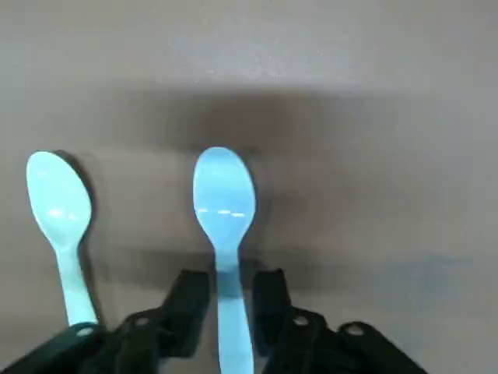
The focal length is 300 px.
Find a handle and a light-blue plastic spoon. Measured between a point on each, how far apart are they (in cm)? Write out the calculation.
Handle: at (80, 311), depth ~ 18.5 cm
Light-blue plastic spoon: at (59, 199), depth ~ 16.2 cm
Difference in the image plane ~ 7.0 cm
Depth difference = 18.5 - 16.2 = 2.3 cm
Straight-line distance = sqrt(difference in the image plane**2 + depth difference**2) = sqrt(7.0**2 + 2.3**2) = 7.4 cm
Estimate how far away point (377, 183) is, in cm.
15.6
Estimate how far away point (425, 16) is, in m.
0.134
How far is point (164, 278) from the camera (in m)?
0.178
